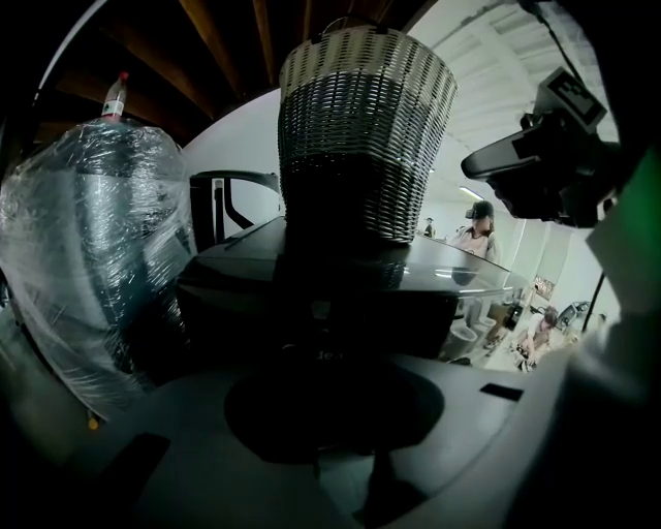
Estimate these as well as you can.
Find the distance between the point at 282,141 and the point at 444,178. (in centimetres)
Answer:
516.2 centimetres
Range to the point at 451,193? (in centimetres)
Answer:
427.2 centimetres
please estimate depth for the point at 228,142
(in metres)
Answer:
1.008 metres
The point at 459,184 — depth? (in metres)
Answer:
3.550 metres
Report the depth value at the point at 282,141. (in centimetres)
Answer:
26.8 centimetres
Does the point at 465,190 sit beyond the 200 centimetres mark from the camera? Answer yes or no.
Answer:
yes
